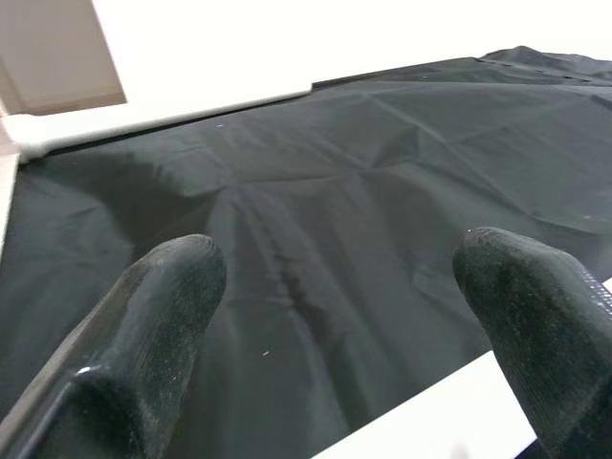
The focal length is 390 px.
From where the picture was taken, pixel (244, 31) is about 48.3 cm away.
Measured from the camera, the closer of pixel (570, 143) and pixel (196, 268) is pixel (196, 268).
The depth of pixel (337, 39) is 53.6 cm.
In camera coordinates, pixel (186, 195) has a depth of 34.0 cm.
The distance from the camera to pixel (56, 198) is 35.7 cm.
